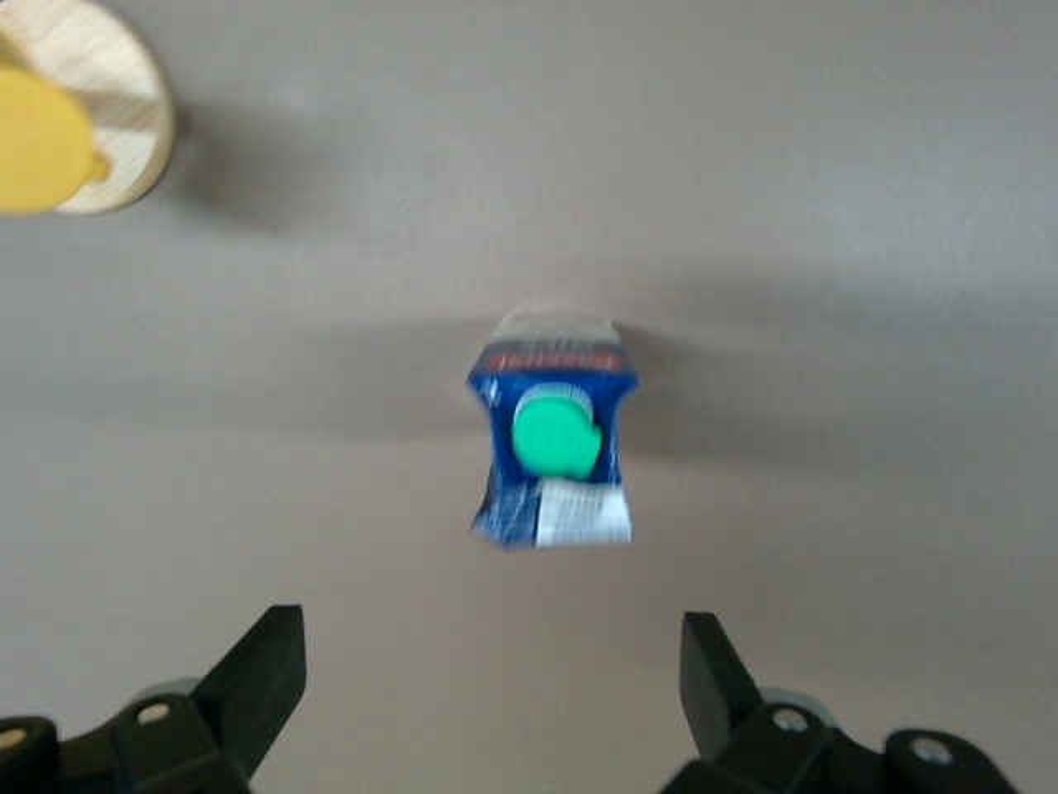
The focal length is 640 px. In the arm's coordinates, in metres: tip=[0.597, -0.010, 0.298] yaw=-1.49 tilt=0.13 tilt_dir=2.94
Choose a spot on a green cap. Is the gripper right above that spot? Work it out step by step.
Green cap: at (556, 437)
Spot straight below the gripper: (517, 503)
Gap right in the picture ≈ 0.016 m
Gap up in the picture ≈ 0.029 m
Picture right, in the arm's axes = (cos(yaw), sin(yaw)) = (cos(-1.49), sin(-1.49)) = (0.081, -0.997)
Picture up, in the arm's axes = (-sin(yaw), cos(yaw)) = (0.997, 0.081)
Move = gap right · picture right + gap up · picture up = 0.016 · (0.081, -0.997) + 0.029 · (0.997, 0.081) = (0.030, -0.014) m
Target = tip + move = (0.597, -0.010) + (0.030, -0.014) = (0.627, -0.024) m
Length of the move = √(0.030² + (-0.014)²) = 0.033 m
Lined up (within 0.02 m)? 0.033 ≥ 0.02, so no
